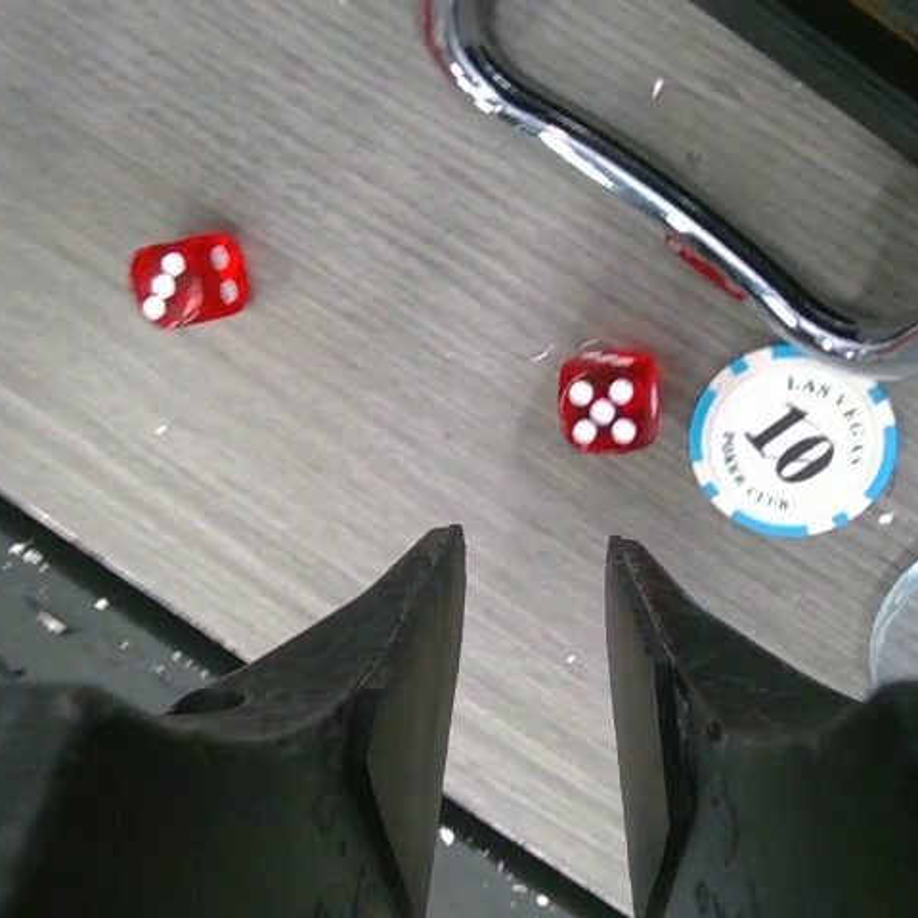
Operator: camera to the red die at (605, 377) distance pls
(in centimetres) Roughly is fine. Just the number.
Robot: 16
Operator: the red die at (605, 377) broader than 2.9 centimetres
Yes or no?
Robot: No
